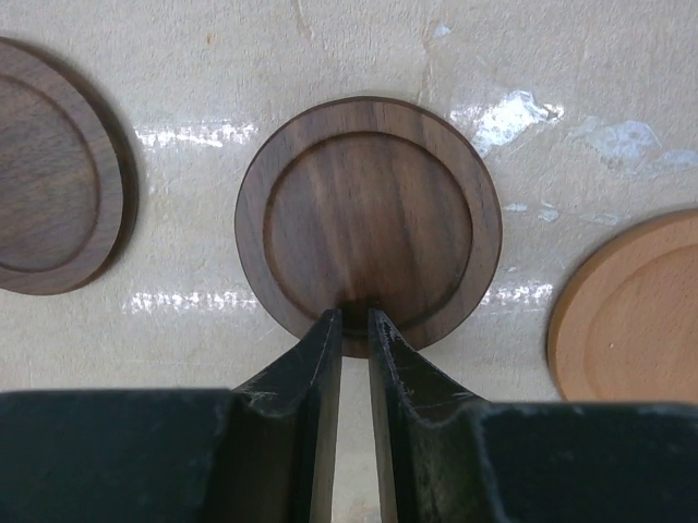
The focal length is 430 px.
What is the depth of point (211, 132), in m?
0.145
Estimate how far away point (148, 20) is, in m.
0.136
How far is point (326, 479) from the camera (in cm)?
9.3
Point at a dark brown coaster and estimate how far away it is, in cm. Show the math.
Position in the image: (366, 209)
Edge pixels: (238, 245), (497, 206)
Size in pixels = sqrt((497 - 238)^2 + (245 - 206)^2) = 262 px
Actual size: about 8.6 cm
Distance from the camera = focal length * actual size / size in pixels = 430 * 8.6 / 262 = 14.1 cm
